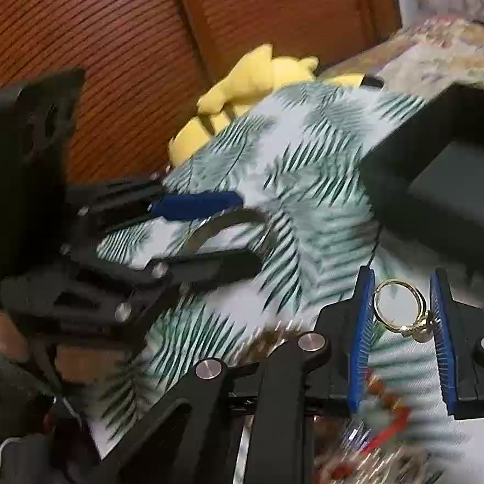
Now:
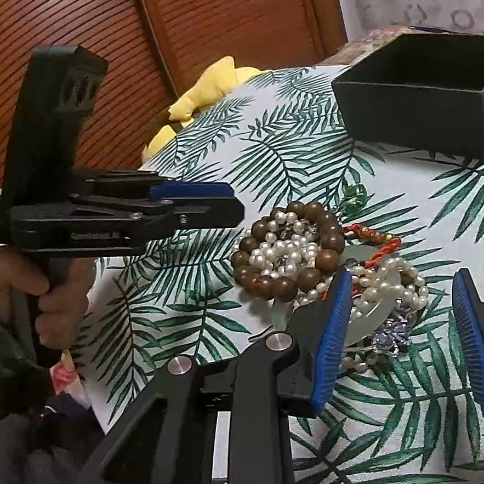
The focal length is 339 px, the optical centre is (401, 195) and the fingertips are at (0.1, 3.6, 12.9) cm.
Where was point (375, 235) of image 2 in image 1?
[386, 393]
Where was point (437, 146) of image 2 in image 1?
[477, 265]
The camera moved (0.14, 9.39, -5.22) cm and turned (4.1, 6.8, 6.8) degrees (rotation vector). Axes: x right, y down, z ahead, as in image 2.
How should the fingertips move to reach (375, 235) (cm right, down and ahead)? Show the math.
In image 1: (386, 393)
Lens distortion: too large to triangulate
Estimated depth ≈ 20.3 cm
Right of the camera = (x - centre x) · depth / focal length = (375 - 401) · 20.3 / 339 = -1.6 cm
Down from the camera = (y - centre y) · depth / focal length = (235 - 195) · 20.3 / 339 = 2.4 cm
From the fingertips = (right, down, depth) - fingertips = (-1.6, 2.4, 20.3) - (0.1, 3.6, 12.9) = (-1.7, -1.2, 7.4) cm
Between the fingers? no
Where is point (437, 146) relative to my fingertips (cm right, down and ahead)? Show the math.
In image 1: (477, 265)
Lens distortion: small
With the camera's turn undone = (477, 265) rotated by (-4.1, -6.8, -6.8) degrees = (446, 282)
Parallax in y = 282 - 146 = 136 px
Pixels from centre = 282 - 195 = 87 px
Depth = (focal length · move down - pixels from centre · move ahead) / parallax = (339 · 9.39 - 87 · (-5.22)) / 136 = (3183.21 - (-454.14)) / 136 = 3637.35 / 136 = 26.7 cm
Right of the camera = (x - centre x) · depth / focal length = (437 - 401) · 26.7 / 339 = 2.8 cm
Down from the camera = (y - centre y) · depth / focal length = (146 - 195) · 26.7 / 339 = -3.9 cm
From the fingertips = (right, down, depth) - fingertips = (2.8, -3.9, 26.7) - (0.1, 3.6, 12.9) = (2.7, -7.5, 13.8) cm
Between the fingers? no
